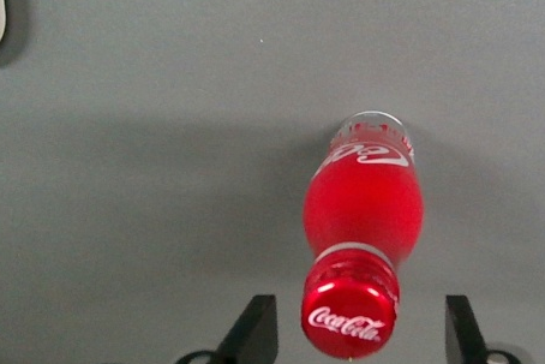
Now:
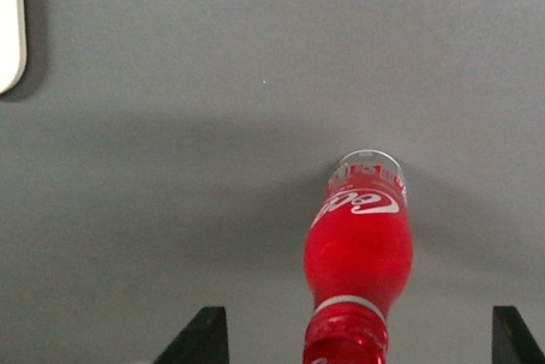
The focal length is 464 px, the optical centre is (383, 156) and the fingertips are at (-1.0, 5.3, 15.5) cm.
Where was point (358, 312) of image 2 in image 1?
[365, 258]
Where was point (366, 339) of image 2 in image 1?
[375, 287]
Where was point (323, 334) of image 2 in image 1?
[326, 281]
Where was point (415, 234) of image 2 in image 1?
[425, 197]
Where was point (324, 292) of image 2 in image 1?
[327, 240]
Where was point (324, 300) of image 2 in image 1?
[327, 248]
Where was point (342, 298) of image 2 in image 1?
[348, 245]
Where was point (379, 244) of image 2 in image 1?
[388, 193]
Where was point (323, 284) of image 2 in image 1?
[326, 232]
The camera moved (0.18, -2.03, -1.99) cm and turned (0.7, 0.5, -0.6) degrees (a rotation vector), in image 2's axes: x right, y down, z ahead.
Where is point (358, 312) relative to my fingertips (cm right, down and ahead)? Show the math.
Match in image 1: (365, 258)
Lens distortion: small
Without the rotation = (365, 258) rotated by (-0.7, -0.5, 0.6) degrees = (360, 264)
Parallax in y = 264 - 312 = -48 px
Pixels from centre = 264 - 156 = 108 px
Depth = (focal length × move down - pixels from centre × move ahead) / parallax = (464 × (-2.03) - 108 × (-1.99)) / (-48) = (-941.92 - (-214.92)) / (-48) = -727 / (-48) = 15.1 cm
Right of the camera = (x - centre x) × depth / focal length = (358 - 383) × 15.1 / 464 = -0.8 cm
Down from the camera = (y - centre y) × depth / focal length = (312 - 156) × 15.1 / 464 = 5.1 cm
From the fingertips = (right, down, depth) - fingertips = (-0.8, 5.1, 15.1) - (-1.0, 5.3, 15.5) = (0.2, -0.2, -0.4) cm
Between the fingers? yes
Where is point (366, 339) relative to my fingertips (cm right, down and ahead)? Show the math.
Match in image 1: (375, 287)
Lens distortion: small
Without the rotation = (375, 287) rotated by (-0.7, -0.5, 0.6) degrees = (370, 293)
Parallax in y = 293 - 339 = -46 px
Pixels from centre = 293 - 156 = 137 px
Depth = (focal length × move down - pixels from centre × move ahead) / parallax = (464 × (-2.03) - 137 × (-1.99)) / (-46) = (-941.92 - (-272.63)) / (-46) = -669.29 / (-46) = 14.5 cm
Right of the camera = (x - centre x) × depth / focal length = (366 - 383) × 14.5 / 464 = -0.5 cm
Down from the camera = (y - centre y) × depth / focal length = (339 - 156) × 14.5 / 464 = 5.7 cm
From the fingertips = (right, down, depth) - fingertips = (-0.5, 5.7, 14.5) - (-1.0, 5.3, 15.5) = (0.5, 0.4, -1.0) cm
Between the fingers? yes
